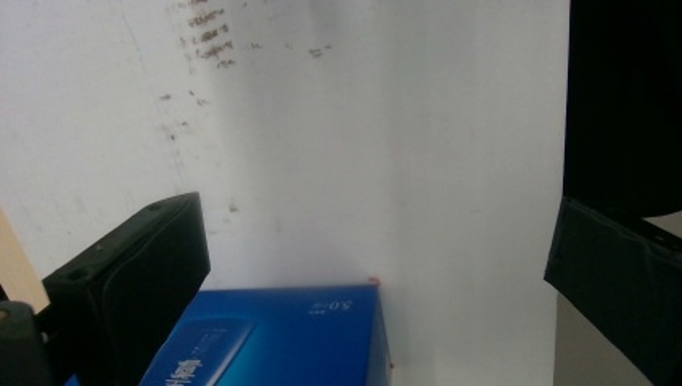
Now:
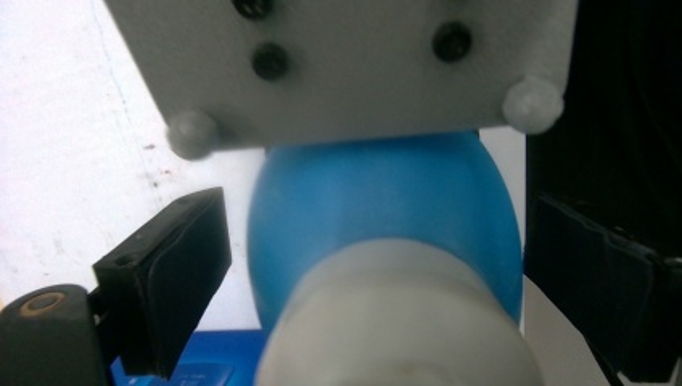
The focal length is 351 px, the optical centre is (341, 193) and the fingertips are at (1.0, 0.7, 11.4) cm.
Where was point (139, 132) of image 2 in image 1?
[154, 82]
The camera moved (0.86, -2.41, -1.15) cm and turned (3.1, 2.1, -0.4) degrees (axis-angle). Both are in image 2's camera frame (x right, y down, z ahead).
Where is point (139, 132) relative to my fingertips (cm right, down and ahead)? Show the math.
In image 1: (154, 82)
Lens distortion: small
Without the rotation = (154, 82) rotated by (-3.1, -2.1, 0.4) degrees = (141, 99)
Disparity in y = 99 - 132 = -33 px
Pixels from centre = 99 - 193 = -94 px
Depth = (focal length × move down - pixels from centre × move ahead) / disparity = (351 × (-2.41) - (-94) × (-1.15)) / (-33) = (-845.91 - 108.1) / (-33) = -954.01 / (-33) = 28.9 cm
Right of the camera ≈ -16.8 cm
Down from the camera ≈ -5.1 cm
Offset = (right, down, depth) - fingertips = (-16.8, -5.1, 28.9) - (1.0, 0.7, 11.4) = (-17.8, -5.8, 17.5) cm
Would the fingertips close on that exact spot? no
